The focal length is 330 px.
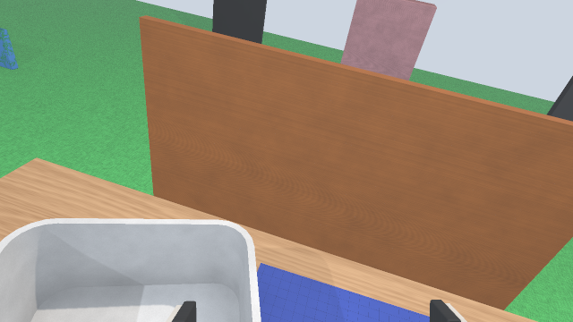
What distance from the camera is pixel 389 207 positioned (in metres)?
0.631

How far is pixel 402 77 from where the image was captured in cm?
191.3

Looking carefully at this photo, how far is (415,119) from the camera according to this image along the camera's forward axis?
53.0 centimetres

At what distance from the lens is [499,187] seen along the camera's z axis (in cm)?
55.2

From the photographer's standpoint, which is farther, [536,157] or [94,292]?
[536,157]

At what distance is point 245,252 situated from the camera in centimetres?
27.1

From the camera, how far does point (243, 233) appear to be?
0.276 metres

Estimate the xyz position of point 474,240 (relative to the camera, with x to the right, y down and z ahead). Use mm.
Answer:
(350, 147, 618)

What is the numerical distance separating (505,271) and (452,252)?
4.01 inches

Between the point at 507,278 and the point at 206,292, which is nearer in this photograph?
the point at 206,292

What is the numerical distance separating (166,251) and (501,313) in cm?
35.0

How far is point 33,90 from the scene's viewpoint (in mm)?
2236

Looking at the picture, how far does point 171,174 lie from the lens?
74.0 cm

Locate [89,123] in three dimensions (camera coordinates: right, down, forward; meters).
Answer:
(-1.201, -0.226, 2.023)

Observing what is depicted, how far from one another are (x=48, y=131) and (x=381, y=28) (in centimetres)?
195.8

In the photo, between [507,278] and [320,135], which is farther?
[507,278]

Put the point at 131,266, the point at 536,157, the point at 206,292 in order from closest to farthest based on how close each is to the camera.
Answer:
the point at 131,266
the point at 206,292
the point at 536,157

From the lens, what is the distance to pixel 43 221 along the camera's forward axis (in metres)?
0.253

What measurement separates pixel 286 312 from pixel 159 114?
19.28 inches

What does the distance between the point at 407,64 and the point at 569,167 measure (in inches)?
58.80

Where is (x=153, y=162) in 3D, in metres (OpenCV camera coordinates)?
(-0.294, 0.003, 0.735)

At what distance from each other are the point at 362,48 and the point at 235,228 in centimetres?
181.9

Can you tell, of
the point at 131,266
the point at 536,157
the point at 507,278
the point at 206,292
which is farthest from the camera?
the point at 507,278
